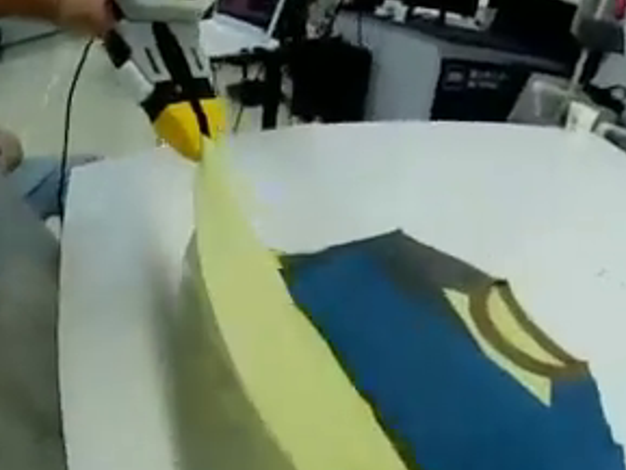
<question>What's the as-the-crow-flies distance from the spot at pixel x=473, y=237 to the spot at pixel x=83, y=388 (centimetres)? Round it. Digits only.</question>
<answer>44</answer>
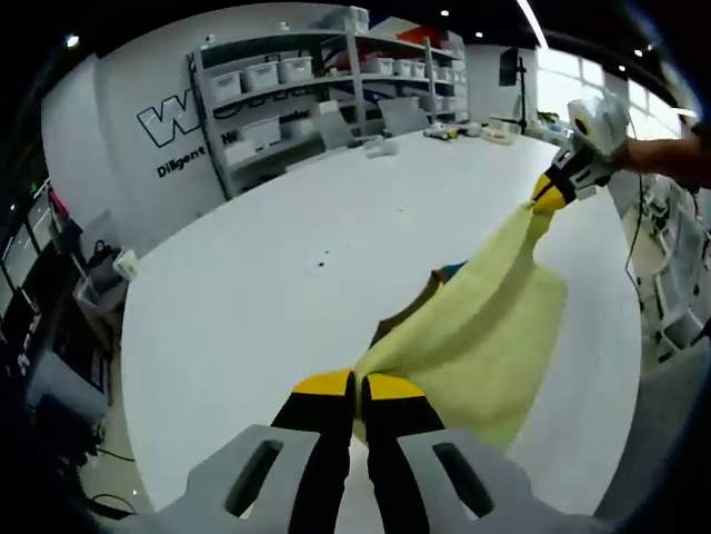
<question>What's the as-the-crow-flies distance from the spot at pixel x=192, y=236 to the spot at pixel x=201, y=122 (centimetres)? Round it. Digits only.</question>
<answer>189</answer>
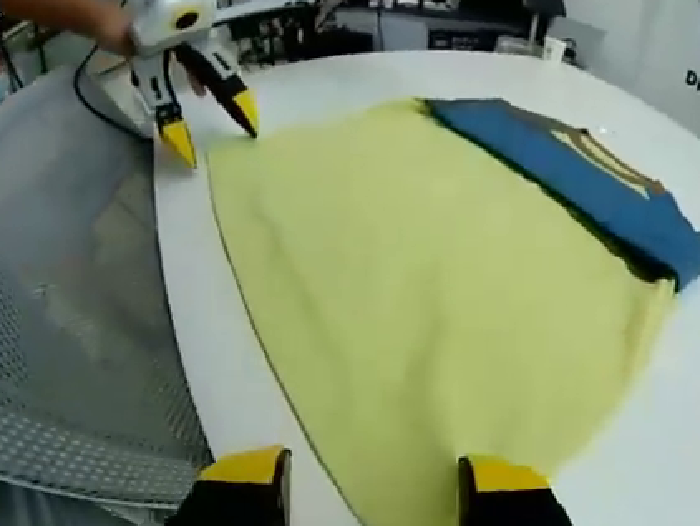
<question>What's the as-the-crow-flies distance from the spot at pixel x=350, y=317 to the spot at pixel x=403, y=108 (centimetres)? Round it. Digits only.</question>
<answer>30</answer>
